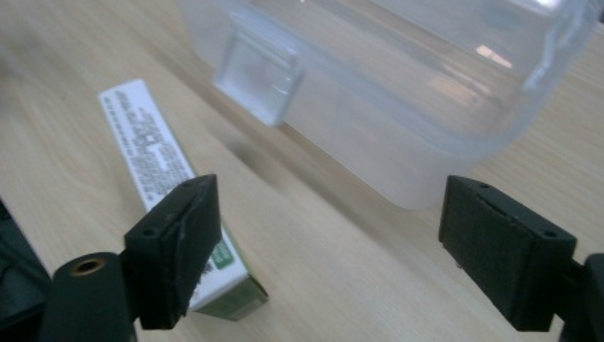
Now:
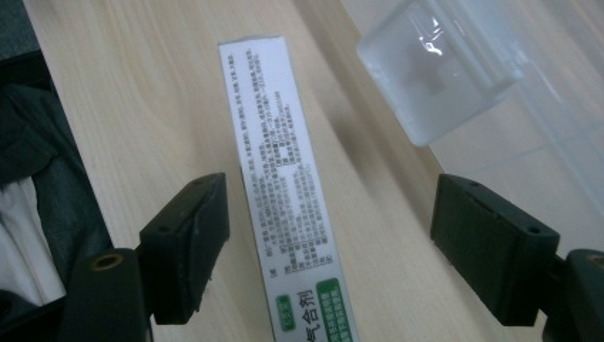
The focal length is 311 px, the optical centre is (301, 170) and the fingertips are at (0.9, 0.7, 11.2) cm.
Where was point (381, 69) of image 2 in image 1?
[232, 87]
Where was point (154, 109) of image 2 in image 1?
[82, 179]
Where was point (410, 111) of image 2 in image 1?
[262, 107]
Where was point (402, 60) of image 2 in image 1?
[244, 77]
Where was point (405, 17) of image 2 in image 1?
[235, 49]
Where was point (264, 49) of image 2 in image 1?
[127, 86]
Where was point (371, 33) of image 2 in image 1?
[220, 67]
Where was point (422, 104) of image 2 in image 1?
[265, 98]
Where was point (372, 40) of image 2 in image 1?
[224, 70]
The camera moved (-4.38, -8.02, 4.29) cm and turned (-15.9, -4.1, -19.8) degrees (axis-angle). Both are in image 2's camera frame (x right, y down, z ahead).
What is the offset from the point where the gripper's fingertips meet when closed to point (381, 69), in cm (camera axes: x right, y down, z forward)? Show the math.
Match in image 1: (232, 87)
Lens distortion: small
Without the rotation = (232, 87) rotated by (15.9, 4.1, 19.8) degrees = (299, -30)
Disparity in y = -30 - 69 = -99 px
Pixels from centre = -30 - 170 = -200 px
Depth = (focal length · move down - pixels from centre · move ahead) / disparity = (311 · (-8.02) - (-200) · 4.29) / (-99) = (-2494.22 - (-858)) / (-99) = -1636.22 / (-99) = 16.5 cm
Right of the camera = (x - centre x) · depth / focal length = (381 - 301) · 16.5 / 311 = 4.2 cm
Down from the camera = (y - centre y) · depth / focal length = (69 - 170) · 16.5 / 311 = -5.4 cm
Offset = (right, down, depth) - fingertips = (4.2, -5.4, 16.5) - (0.9, 0.7, 11.2) = (3.3, -6.1, 5.3) cm
Is that point where the fingertips would close? no
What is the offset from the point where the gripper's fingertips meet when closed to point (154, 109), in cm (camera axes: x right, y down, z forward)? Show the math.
Match in image 1: (82, 179)
Lens distortion: small
Without the rotation = (82, 179) rotated by (15.9, 4.1, 19.8) degrees = (126, 21)
Disparity in y = 21 - 109 = -88 px
Pixels from centre = 21 - 170 = -149 px
Depth = (focal length · move down - pixels from centre · move ahead) / disparity = (311 · (-8.02) - (-149) · 4.29) / (-88) = (-2494.22 - (-639.21)) / (-88) = -1855.01 / (-88) = 21.1 cm
Right of the camera = (x - centre x) · depth / focal length = (154 - 301) · 21.1 / 311 = -10.0 cm
Down from the camera = (y - centre y) · depth / focal length = (109 - 170) · 21.1 / 311 = -4.1 cm
Offset = (right, down, depth) - fingertips = (-10.0, -4.1, 21.1) - (0.9, 0.7, 11.2) = (-10.9, -4.8, 9.9) cm
Is that point where the fingertips would close? no
